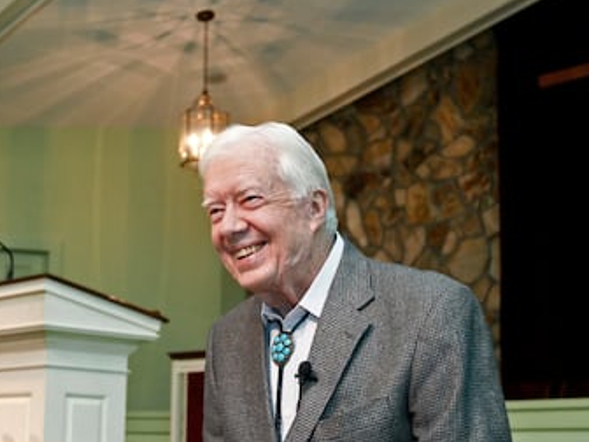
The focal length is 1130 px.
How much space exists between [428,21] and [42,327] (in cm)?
465

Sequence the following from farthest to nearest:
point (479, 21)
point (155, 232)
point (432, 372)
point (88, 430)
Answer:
point (155, 232), point (479, 21), point (88, 430), point (432, 372)

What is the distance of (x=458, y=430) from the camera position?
1.21 metres

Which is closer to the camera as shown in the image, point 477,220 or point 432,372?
point 432,372

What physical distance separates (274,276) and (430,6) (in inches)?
245

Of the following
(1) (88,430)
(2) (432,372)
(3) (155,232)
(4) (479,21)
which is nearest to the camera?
(2) (432,372)

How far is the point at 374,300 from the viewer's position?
134 centimetres

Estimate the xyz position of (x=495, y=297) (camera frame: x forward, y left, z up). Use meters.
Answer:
(7.21, -1.26, -0.48)

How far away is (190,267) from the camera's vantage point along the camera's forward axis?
334 inches

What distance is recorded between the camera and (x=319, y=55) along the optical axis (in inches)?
305

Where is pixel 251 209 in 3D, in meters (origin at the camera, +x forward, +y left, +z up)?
(1.30, 0.05, 0.01)

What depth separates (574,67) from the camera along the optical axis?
6.95m

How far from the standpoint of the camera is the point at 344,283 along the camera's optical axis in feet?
4.48

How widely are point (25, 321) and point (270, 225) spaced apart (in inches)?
89.7

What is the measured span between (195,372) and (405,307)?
5175 mm

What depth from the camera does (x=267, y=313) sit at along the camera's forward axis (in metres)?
1.43

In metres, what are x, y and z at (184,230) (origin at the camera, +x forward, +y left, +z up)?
(8.54, 0.83, -0.07)

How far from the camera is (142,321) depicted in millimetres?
3652

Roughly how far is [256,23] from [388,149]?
1383mm

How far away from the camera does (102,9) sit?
6.57 meters

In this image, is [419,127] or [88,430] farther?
[419,127]

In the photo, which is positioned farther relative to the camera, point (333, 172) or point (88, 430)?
point (333, 172)

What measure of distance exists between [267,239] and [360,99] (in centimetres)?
689
